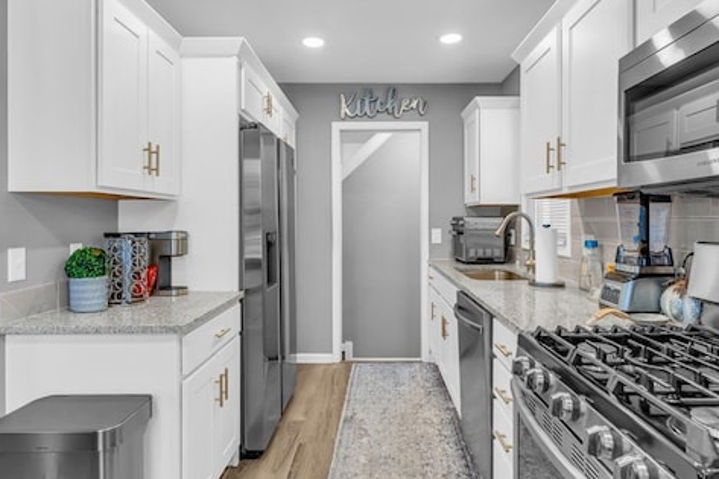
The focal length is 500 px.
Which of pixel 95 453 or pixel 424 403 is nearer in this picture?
pixel 95 453

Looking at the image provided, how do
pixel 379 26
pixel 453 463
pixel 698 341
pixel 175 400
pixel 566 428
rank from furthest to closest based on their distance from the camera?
pixel 379 26, pixel 453 463, pixel 175 400, pixel 698 341, pixel 566 428

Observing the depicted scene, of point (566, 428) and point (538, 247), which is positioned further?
point (538, 247)

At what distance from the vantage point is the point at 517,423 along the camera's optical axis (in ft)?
4.45

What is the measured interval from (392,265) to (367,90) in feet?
5.30

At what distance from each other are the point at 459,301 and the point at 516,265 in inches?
57.9

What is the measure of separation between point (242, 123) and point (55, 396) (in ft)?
5.04

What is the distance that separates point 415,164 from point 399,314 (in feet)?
4.67

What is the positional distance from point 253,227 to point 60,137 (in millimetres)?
1003

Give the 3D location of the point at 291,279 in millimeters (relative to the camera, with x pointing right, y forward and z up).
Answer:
(-476, 3545, -275)

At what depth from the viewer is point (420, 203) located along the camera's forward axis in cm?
460

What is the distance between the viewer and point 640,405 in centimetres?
84

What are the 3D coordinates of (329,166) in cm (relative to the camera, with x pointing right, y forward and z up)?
(-26, 439, 65)

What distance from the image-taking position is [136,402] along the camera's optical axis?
1713mm

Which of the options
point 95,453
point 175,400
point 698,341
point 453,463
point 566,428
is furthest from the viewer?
point 453,463

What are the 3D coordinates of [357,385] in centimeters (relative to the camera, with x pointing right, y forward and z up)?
(-1, 384, -111)

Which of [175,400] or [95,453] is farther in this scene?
[175,400]

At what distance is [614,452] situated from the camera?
2.64ft

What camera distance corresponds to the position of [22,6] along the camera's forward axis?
185cm

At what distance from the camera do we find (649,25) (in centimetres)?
145

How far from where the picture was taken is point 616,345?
1203mm

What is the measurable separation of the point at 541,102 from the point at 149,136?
5.98ft

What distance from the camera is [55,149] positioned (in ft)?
6.20
